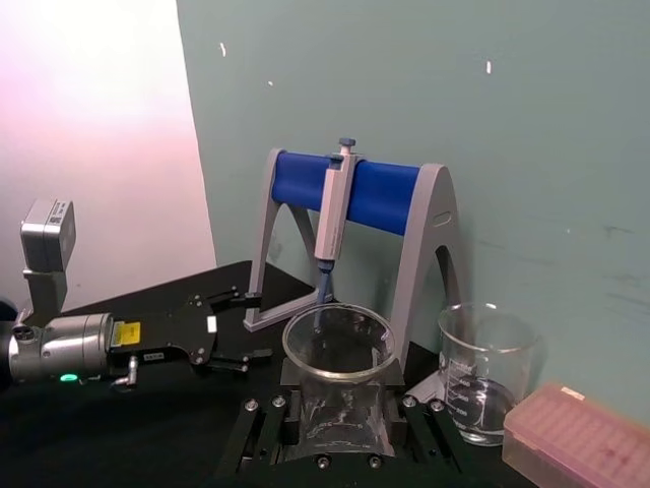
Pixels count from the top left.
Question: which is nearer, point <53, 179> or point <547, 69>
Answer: Point <547, 69>.

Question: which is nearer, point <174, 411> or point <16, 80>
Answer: Point <174, 411>.

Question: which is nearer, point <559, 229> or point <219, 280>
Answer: Point <559, 229>.

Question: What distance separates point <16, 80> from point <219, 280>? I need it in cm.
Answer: 59.4 cm.

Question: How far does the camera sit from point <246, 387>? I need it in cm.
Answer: 49.6 cm.

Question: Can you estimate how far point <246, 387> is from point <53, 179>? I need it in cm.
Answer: 73.3 cm.

